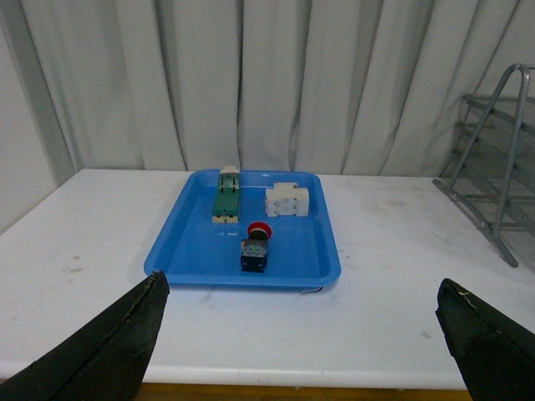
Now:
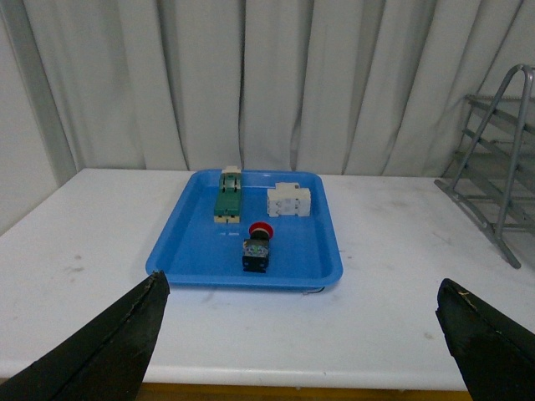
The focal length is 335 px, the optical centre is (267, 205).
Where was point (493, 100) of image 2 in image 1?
[490, 100]
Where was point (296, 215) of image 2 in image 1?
[294, 214]
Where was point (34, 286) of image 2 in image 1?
[33, 287]
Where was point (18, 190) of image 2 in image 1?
[17, 191]
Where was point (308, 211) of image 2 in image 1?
[306, 211]
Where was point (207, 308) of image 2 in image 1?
[206, 308]
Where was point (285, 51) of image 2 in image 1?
[283, 51]
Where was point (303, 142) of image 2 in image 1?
[302, 142]
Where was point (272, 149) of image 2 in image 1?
[271, 149]
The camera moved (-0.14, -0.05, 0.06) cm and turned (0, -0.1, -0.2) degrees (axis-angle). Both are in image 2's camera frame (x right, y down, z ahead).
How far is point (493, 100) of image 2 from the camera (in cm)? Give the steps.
Match in image 1: (490, 100)
Lens distortion: small
Corrected for the turn = (490, 100) rotated by (0, 0.1, 0.2) degrees = (491, 101)
Shift in x = 491 − 493 = -2 px, too small to triangulate
Estimated depth ≈ 56.6 cm
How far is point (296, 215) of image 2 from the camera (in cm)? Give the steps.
Match in image 1: (294, 214)
Lens distortion: small
Corrected for the turn = (294, 214) rotated by (0, 0.1, 0.2) degrees = (295, 214)
Shift in x = 295 − 296 = -1 px, too small to triangulate
Estimated depth ≈ 60.3 cm
